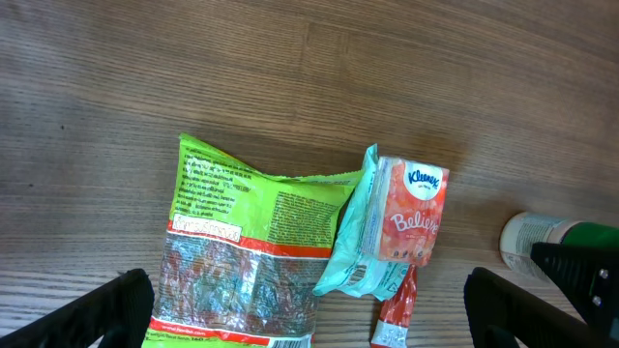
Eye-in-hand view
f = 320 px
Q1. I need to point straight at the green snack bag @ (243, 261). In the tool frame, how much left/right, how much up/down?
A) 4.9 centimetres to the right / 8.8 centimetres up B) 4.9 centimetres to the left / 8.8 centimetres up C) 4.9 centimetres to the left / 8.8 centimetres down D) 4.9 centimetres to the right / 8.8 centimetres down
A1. C

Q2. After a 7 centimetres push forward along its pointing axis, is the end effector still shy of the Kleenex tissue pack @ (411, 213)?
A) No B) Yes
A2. B

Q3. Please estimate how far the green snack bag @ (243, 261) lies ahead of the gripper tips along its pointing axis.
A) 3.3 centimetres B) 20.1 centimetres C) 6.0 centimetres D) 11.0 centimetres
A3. D

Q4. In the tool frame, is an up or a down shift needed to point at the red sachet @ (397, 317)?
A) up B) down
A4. B

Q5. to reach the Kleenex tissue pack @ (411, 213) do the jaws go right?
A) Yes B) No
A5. A

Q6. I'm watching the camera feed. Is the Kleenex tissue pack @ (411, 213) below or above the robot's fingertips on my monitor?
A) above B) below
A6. A

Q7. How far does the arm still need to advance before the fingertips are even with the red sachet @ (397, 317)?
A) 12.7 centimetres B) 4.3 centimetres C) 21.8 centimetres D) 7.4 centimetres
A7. A

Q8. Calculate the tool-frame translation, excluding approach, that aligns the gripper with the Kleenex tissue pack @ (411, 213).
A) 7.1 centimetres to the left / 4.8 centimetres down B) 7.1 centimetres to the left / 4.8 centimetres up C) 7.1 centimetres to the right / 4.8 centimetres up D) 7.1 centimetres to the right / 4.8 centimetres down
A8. D

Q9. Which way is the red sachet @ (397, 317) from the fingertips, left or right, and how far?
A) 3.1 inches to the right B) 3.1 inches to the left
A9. A

